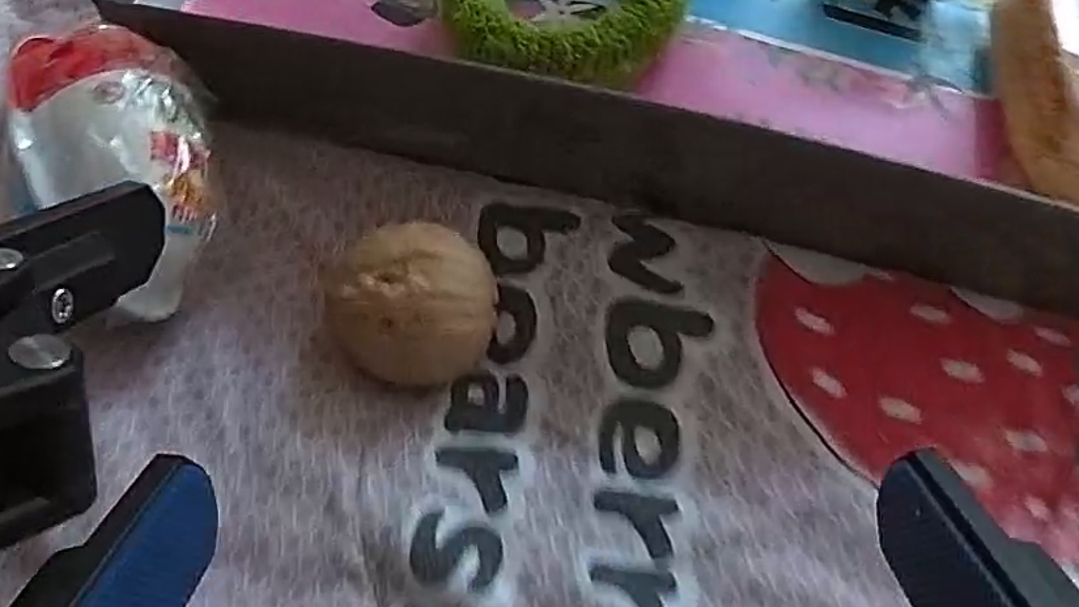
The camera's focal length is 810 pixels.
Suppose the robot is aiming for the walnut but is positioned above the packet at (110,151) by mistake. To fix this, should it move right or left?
right
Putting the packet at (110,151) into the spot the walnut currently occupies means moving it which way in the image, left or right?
right
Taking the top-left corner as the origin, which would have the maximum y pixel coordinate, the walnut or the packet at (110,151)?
the walnut
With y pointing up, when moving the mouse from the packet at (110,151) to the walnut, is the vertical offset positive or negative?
negative
